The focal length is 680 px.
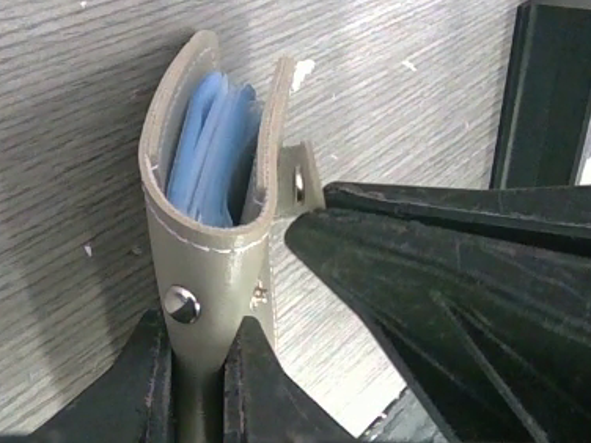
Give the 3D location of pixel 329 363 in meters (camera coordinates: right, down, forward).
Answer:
(0.013, 0.057, 0.275)

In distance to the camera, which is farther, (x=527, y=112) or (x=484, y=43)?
(x=527, y=112)

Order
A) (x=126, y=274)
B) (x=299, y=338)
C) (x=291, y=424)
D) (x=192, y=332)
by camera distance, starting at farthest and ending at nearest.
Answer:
(x=299, y=338) → (x=126, y=274) → (x=192, y=332) → (x=291, y=424)

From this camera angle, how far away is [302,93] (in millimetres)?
202

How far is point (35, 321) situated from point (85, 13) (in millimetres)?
67

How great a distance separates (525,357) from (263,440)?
0.263 ft

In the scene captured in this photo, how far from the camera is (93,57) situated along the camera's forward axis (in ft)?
0.449

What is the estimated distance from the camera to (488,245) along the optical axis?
0.463 feet

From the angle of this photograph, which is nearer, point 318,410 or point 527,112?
point 318,410

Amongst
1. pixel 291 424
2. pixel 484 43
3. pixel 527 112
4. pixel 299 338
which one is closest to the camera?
pixel 291 424

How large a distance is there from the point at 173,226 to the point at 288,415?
0.032 metres

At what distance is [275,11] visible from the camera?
18.0cm

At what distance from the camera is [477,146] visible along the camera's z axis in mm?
328

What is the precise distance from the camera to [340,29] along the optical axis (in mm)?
207

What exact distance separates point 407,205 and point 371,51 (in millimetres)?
88

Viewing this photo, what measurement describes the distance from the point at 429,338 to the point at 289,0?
95mm

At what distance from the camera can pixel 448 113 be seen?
290mm

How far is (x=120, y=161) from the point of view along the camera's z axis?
15.1 cm

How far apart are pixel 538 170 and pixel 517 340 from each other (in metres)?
0.222

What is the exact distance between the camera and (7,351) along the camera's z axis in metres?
0.140

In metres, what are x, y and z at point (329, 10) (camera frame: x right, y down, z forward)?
(0.009, -0.060, 0.199)

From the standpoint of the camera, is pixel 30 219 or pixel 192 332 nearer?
pixel 192 332

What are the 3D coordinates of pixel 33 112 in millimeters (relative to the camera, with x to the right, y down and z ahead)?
(-52, -22, 129)
